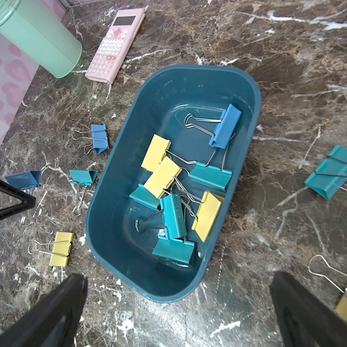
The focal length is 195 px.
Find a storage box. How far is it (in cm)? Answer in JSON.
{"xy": [116, 240], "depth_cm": 26.9}
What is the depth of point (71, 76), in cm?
47.8
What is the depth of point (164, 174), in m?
0.268
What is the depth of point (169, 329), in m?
0.237
